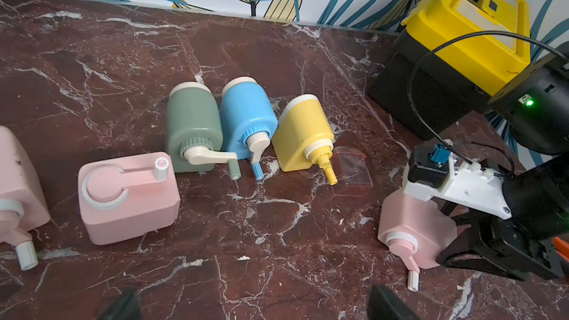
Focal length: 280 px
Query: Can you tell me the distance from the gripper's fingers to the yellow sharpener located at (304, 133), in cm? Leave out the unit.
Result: 24.9
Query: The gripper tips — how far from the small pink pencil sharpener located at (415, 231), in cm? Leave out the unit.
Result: 31.1
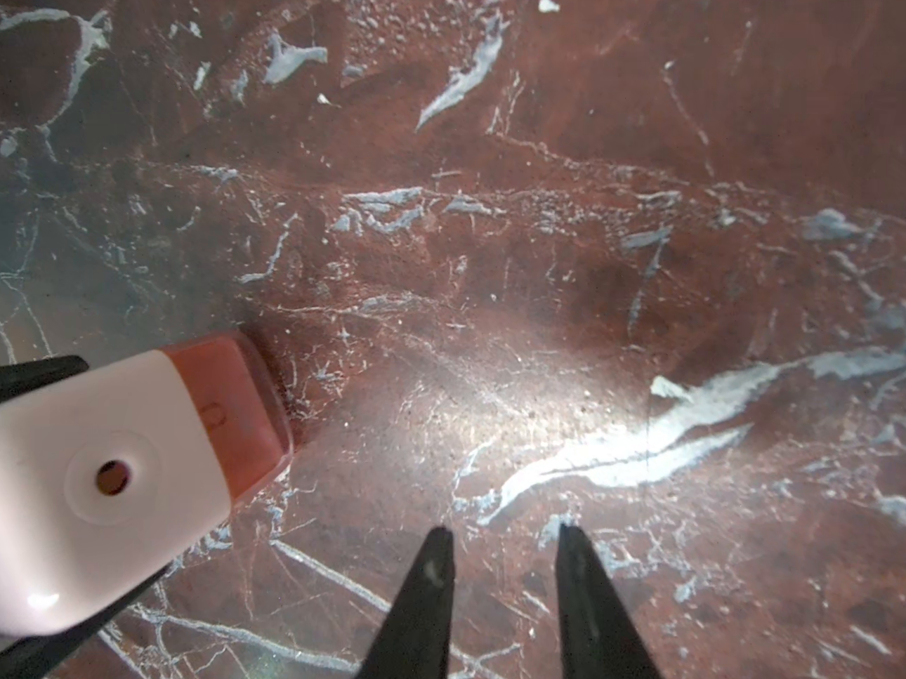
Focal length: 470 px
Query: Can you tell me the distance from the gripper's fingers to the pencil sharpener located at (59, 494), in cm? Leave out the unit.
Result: 10.7
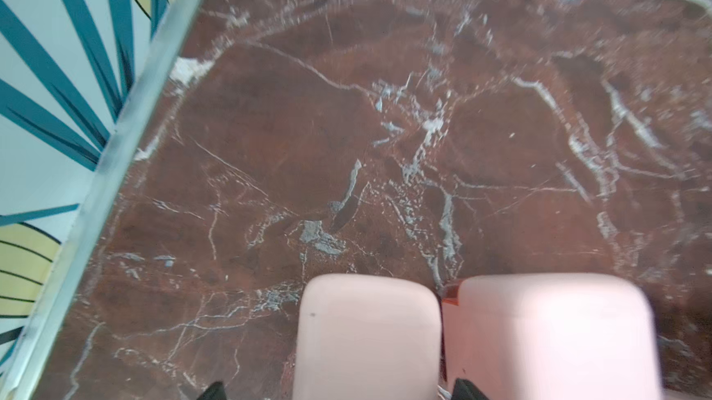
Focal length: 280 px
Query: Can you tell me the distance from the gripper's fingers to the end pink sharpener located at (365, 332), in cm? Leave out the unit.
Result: 2.0
